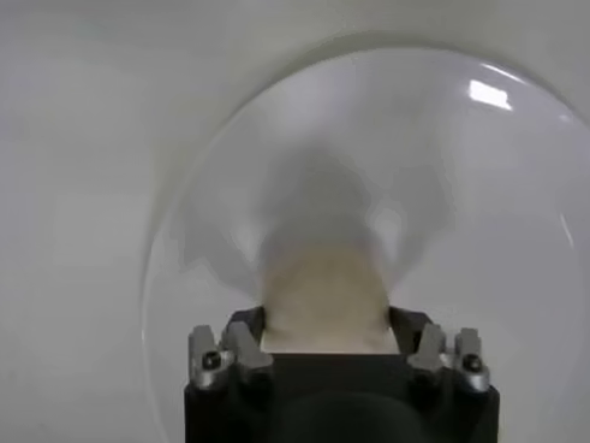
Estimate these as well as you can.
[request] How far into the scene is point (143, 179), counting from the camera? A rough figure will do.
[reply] From the viewpoint of this photo, point (143, 179) is 25cm away.
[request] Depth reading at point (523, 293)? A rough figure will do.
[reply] Point (523, 293) sits 26cm from the camera.
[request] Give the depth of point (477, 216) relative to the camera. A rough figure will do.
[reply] In camera coordinates, point (477, 216) has a depth of 26cm.
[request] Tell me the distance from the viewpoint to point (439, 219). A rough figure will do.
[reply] The camera's distance to point (439, 219) comes out to 25cm.
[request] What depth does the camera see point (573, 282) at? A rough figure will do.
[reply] The z-distance from the camera to point (573, 282) is 26cm.
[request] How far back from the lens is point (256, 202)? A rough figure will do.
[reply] Point (256, 202) lies at roughly 24cm from the camera.
